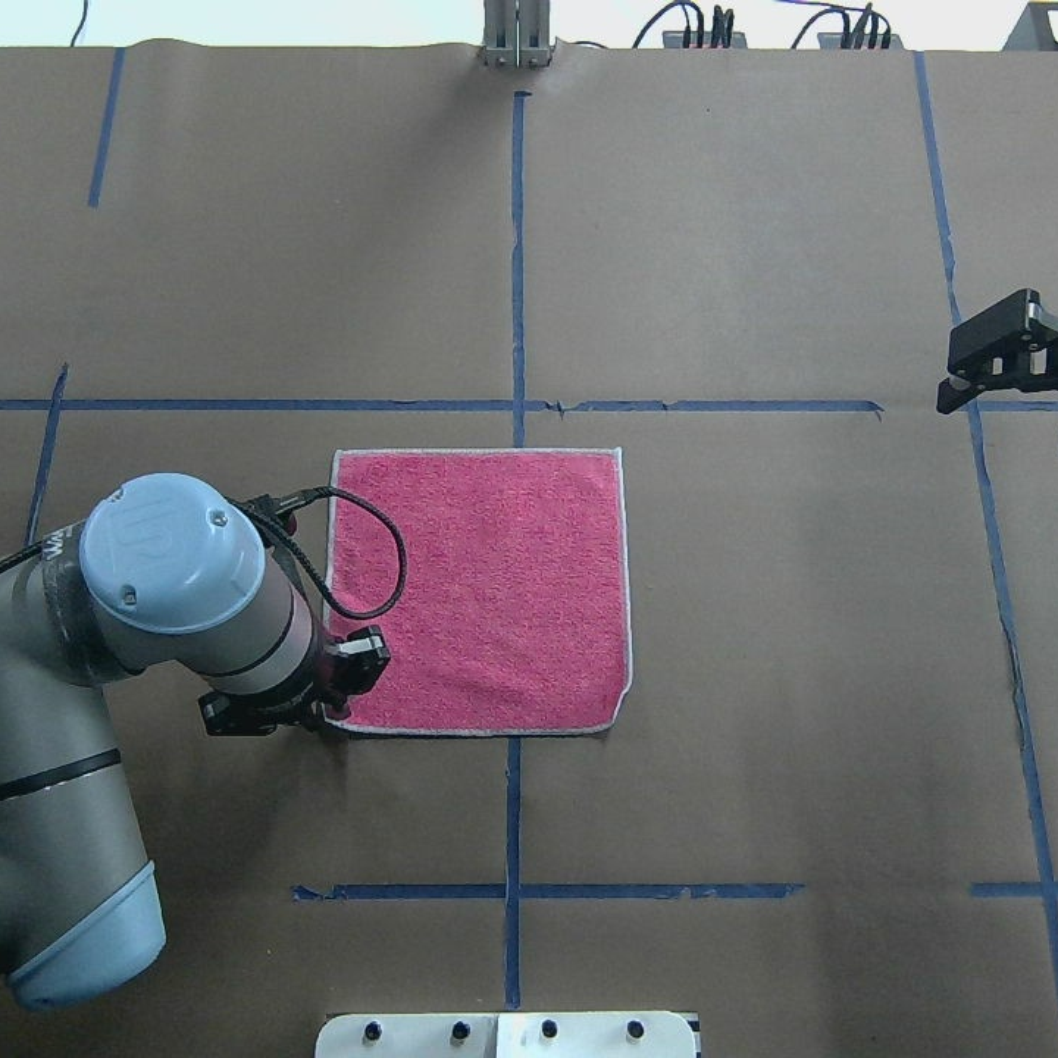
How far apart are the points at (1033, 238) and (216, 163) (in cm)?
78.0
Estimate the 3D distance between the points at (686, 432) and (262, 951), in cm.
52.9
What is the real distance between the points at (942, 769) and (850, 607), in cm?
14.1
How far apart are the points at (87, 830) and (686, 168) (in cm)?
78.2
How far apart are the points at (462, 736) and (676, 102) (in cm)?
65.7
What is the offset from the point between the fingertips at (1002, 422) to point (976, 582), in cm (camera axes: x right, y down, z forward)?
6.1, 11.2, 18.5
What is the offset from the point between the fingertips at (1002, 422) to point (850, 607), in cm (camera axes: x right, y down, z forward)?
-4.5, 13.2, 17.6
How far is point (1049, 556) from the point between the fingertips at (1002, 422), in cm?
25.0
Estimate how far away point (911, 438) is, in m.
0.892
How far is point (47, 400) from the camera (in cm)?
89.2
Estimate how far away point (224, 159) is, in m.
0.987
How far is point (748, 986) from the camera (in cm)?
73.6
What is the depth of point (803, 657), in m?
0.821
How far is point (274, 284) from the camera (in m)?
0.937
